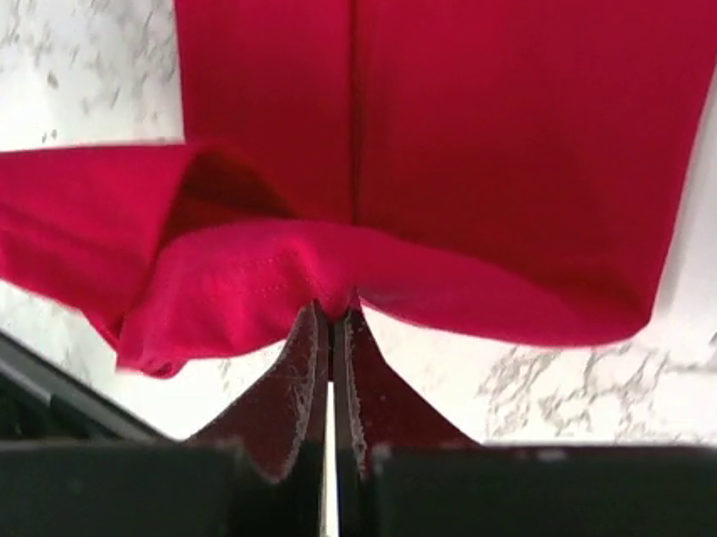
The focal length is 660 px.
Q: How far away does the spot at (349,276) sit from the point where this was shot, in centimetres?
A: 14.3cm
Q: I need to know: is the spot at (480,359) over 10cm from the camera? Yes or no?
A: yes
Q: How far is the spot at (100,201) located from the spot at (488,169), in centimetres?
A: 13.5cm
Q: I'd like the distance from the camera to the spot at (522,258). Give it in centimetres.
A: 24.4cm
